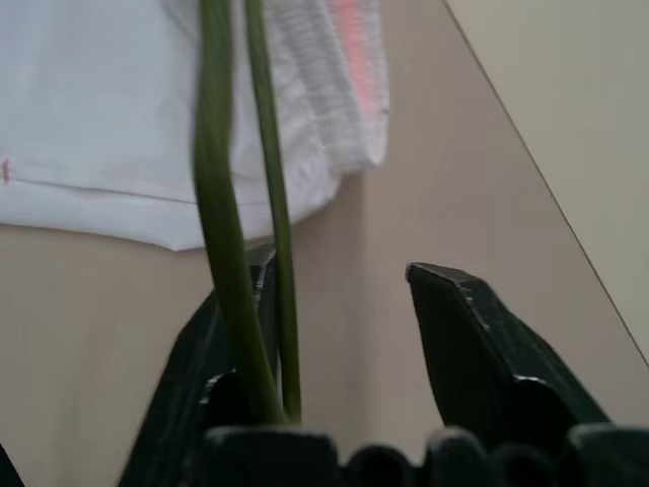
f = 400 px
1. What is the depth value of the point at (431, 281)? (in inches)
about 3.4 in
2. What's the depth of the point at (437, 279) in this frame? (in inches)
about 3.3 in
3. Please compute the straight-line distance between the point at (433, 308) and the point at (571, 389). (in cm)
about 2.9 cm
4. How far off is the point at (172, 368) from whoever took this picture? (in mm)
about 61 mm
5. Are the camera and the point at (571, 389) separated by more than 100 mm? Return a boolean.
false
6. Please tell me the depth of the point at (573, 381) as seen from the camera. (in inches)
about 2.4 in
